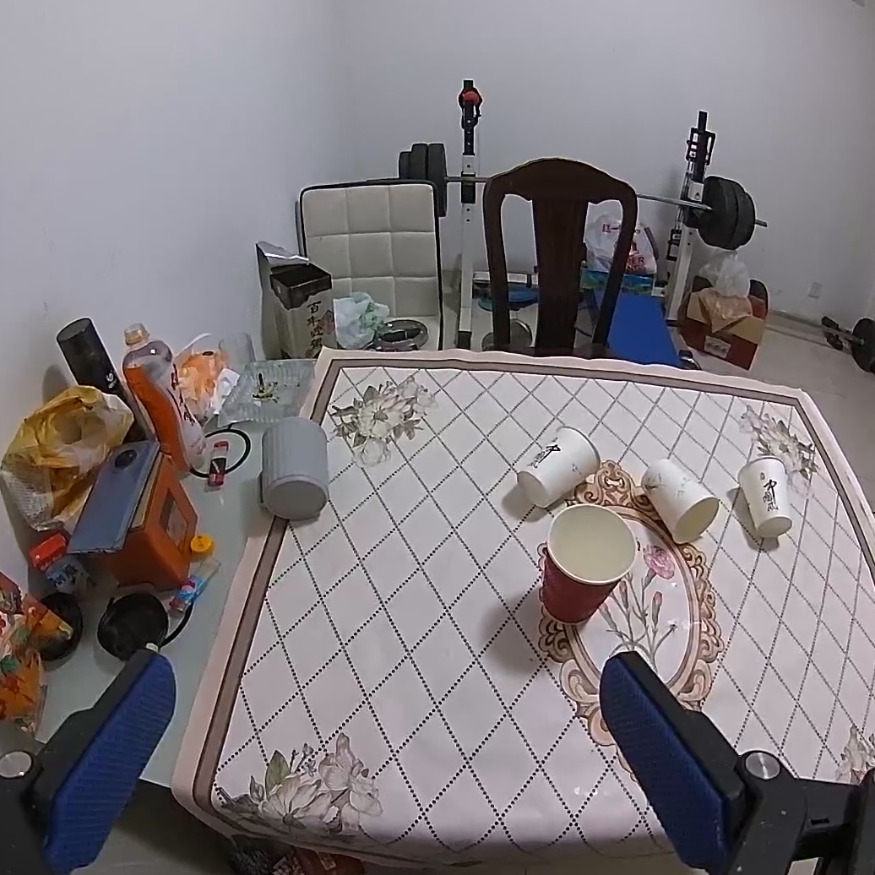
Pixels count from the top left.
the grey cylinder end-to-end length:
13 cm.
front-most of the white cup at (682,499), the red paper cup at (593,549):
The red paper cup.
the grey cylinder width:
8 cm.
